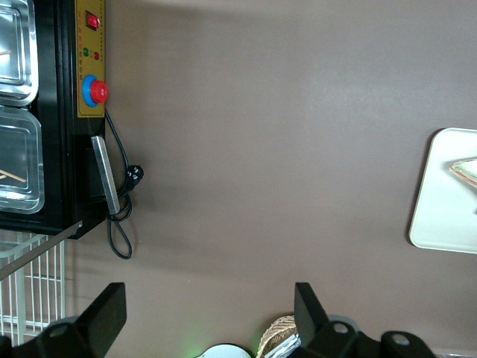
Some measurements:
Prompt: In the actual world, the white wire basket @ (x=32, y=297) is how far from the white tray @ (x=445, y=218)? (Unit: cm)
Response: In the real scene, the white wire basket @ (x=32, y=297) and the white tray @ (x=445, y=218) are separated by 96.3 cm, point to point.

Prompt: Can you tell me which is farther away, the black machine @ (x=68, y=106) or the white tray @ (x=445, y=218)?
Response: Ranking the black machine @ (x=68, y=106) and the white tray @ (x=445, y=218) by depth, the farther comes out as the white tray.

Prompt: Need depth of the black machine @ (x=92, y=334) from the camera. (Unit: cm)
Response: From where the picture was taken, the black machine @ (x=92, y=334) is about 10.4 cm away.

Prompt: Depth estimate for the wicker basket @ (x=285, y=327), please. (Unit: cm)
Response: From the lens, the wicker basket @ (x=285, y=327) is about 64.0 cm away.

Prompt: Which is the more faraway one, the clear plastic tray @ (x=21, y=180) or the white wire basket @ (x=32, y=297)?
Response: Of the clear plastic tray @ (x=21, y=180) and the white wire basket @ (x=32, y=297), the one farther from the camera is the white wire basket.

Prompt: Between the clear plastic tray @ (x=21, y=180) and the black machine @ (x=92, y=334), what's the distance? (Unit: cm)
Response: The direct distance between the clear plastic tray @ (x=21, y=180) and the black machine @ (x=92, y=334) works out to 51.0 cm.

